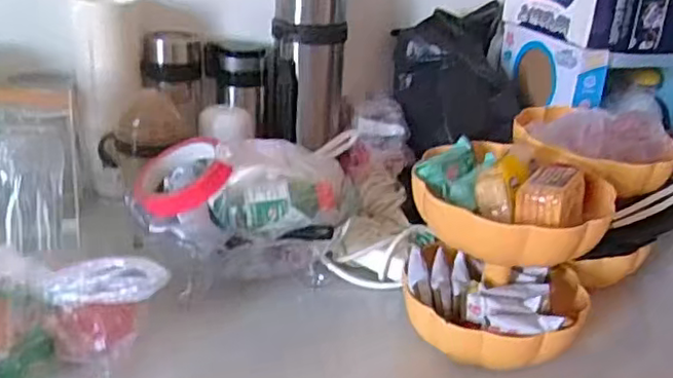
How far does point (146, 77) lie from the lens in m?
0.845

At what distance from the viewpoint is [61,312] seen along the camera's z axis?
22.37 inches

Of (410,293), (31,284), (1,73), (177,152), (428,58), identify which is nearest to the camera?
(31,284)

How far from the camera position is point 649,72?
1050 millimetres

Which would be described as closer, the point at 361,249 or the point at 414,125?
the point at 361,249

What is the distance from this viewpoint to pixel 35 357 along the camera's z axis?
22.26 inches

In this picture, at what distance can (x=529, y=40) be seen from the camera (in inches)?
39.17

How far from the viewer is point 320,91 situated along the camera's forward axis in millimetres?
893

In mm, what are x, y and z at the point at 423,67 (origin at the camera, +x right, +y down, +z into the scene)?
(122, -167, 916)

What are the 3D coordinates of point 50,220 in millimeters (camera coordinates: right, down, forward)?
(-272, 31, 664)

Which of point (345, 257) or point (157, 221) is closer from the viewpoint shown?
point (157, 221)

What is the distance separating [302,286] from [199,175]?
0.542ft

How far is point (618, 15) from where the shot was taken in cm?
86.4

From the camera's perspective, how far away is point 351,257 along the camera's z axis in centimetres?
75.8

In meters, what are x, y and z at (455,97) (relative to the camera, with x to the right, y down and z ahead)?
(0.166, -0.126, 0.909)

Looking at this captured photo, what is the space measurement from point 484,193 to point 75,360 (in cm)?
37.1

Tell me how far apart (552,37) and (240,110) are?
0.450 m

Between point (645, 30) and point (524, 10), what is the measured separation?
17.8cm

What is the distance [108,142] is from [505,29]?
1.977 feet

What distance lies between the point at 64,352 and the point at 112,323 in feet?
0.147

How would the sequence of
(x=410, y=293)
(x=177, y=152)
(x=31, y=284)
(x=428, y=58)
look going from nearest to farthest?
(x=31, y=284), (x=410, y=293), (x=177, y=152), (x=428, y=58)

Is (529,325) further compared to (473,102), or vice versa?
(473,102)

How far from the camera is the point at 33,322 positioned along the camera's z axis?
555 millimetres
